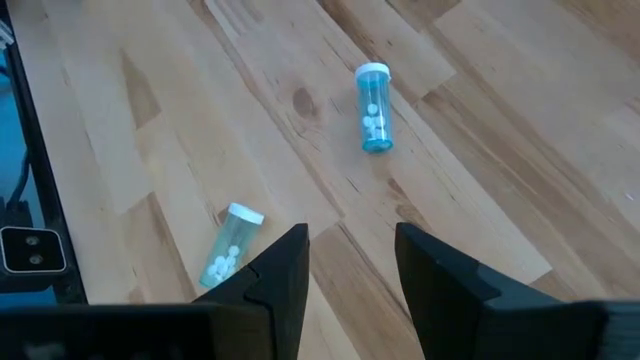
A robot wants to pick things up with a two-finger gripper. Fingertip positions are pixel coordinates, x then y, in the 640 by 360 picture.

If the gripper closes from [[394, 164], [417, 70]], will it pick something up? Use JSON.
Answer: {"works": false, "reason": "slips"}

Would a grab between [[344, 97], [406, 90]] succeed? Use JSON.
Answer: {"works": true}

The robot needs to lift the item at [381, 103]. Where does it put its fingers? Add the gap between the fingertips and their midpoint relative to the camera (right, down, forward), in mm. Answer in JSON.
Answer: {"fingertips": [[373, 161], [392, 69]], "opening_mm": 77, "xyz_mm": [43, -50, 245]}

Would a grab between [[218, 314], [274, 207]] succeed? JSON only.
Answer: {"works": false, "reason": "slips"}

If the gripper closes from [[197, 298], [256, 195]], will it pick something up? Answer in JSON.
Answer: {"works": true}

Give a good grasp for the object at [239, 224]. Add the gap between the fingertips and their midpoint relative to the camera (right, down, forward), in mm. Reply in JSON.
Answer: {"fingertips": [[198, 297], [260, 198]], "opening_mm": 86, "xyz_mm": [-73, 51, 245]}

